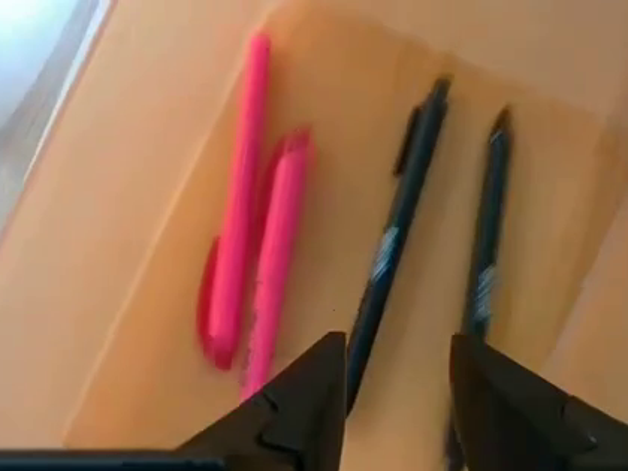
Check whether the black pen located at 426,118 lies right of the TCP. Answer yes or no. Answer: yes
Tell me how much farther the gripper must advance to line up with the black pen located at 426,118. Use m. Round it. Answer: 0.10 m
